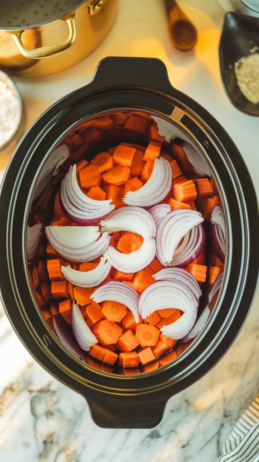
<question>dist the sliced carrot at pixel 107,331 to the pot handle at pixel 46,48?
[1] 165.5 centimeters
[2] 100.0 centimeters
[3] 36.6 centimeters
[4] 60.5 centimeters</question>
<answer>[3]</answer>
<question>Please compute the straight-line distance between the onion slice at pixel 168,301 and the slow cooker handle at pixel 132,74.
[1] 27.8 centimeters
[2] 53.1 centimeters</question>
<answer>[1]</answer>
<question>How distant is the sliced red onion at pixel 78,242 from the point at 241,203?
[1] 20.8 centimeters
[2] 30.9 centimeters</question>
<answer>[1]</answer>
